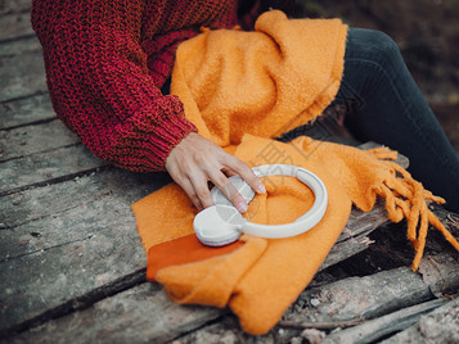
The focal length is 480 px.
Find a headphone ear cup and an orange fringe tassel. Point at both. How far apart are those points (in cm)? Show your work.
Headphone ear cup: pixel (217, 225), depth ≈ 60.1 cm
Orange fringe tassel: pixel (413, 207), depth ≈ 68.3 cm
Gap across the image ≈ 26.5 cm
Depth gap = 68.3 - 60.1 = 8.2 cm
Straight-line distance = √(gap across the image² + depth gap²) = √(26.5² + 8.2²) = 27.7 cm
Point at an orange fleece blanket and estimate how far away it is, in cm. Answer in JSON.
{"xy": [246, 127], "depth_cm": 76.2}
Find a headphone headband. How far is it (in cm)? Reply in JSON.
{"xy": [237, 225], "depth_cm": 60.0}
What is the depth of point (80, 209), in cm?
70.5
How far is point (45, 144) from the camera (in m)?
0.824
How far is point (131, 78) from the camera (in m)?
0.649
